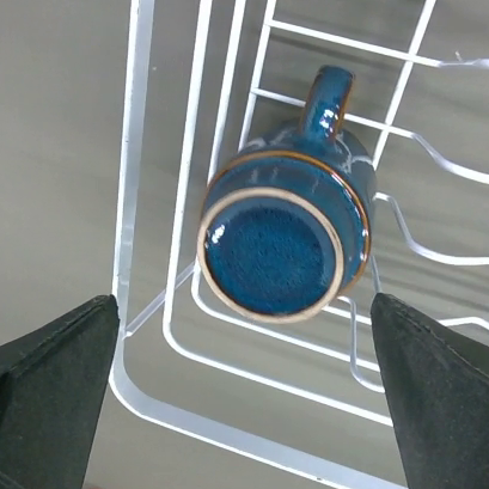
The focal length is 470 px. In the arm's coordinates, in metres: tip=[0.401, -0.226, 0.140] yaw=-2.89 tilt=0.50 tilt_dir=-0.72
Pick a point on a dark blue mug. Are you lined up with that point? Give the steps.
Dark blue mug: pixel (285, 248)
Spot straight below the gripper: (254, 287)
Offset right in the picture ≈ 0.009 m
Offset up in the picture ≈ 0.015 m
Picture right, in the arm's axes = (cos(yaw), sin(yaw)) = (cos(-2.89), sin(-2.89)) = (-0.969, -0.249)
Picture up, in the arm's axes = (-sin(yaw), cos(yaw)) = (0.249, -0.969)
Move = offset right × picture right + offset up × picture up = 0.009 × (-0.969, -0.249) + 0.015 × (0.249, -0.969) = (-0.005, -0.017) m
Goal = tip + move = (0.401, -0.226) + (-0.005, -0.017) = (0.396, -0.243) m
Length of the move = √((-0.005)² + (-0.017)²) = 0.018 m
Lined up (within 0.02 m)? 0.018 < 0.02, so yes
